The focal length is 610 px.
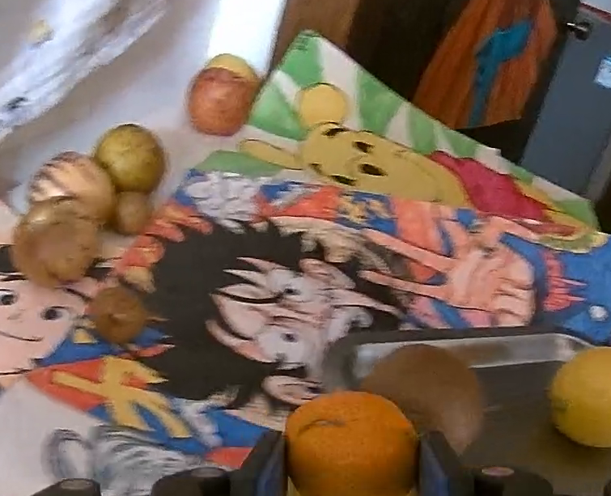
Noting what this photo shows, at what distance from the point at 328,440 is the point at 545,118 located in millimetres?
1891

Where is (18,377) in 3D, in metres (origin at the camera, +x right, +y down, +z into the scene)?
(-0.131, 0.056, 0.245)

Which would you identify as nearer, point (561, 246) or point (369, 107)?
point (561, 246)

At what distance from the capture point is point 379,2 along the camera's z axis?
2.233 feet

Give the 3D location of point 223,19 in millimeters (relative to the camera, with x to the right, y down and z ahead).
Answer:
(-90, -246, 610)

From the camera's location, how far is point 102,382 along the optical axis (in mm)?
253

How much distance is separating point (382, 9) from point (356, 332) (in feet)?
1.729

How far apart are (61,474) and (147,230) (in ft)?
0.651

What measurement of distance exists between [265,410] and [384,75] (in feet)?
2.194

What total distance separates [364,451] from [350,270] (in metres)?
0.272

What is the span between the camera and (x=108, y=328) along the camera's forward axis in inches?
10.64

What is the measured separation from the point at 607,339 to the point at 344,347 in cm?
20.0

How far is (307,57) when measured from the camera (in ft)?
1.951

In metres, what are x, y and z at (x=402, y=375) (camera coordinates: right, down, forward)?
(0.040, 0.053, 0.242)

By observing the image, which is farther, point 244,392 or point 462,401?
point 244,392

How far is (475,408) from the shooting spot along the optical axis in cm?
24.4

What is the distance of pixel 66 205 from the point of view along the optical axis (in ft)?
0.973

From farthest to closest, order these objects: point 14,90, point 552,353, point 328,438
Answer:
point 552,353 → point 14,90 → point 328,438

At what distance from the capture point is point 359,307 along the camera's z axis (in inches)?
14.20

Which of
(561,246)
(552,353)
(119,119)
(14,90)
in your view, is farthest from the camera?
(119,119)

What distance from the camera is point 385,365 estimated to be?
24.7 cm

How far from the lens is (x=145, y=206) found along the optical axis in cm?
36.4

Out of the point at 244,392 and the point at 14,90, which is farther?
the point at 14,90
